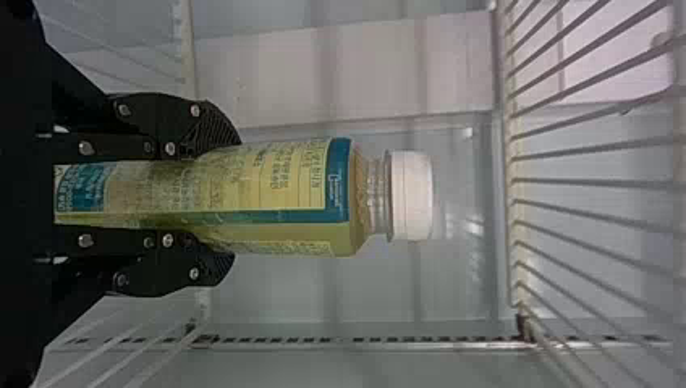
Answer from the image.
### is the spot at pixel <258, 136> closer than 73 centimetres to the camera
Yes

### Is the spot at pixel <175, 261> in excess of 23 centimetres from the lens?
No

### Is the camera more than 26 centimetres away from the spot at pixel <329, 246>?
No

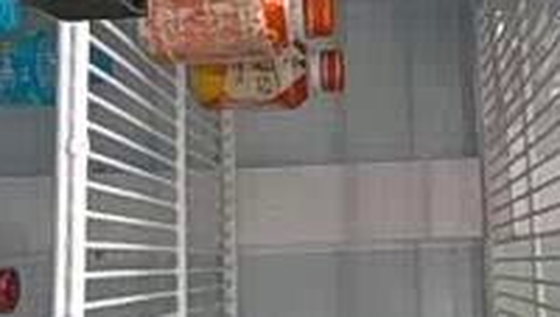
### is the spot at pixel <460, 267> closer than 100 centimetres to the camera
Yes

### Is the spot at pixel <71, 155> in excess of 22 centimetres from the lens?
Yes

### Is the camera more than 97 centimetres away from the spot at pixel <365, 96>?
No

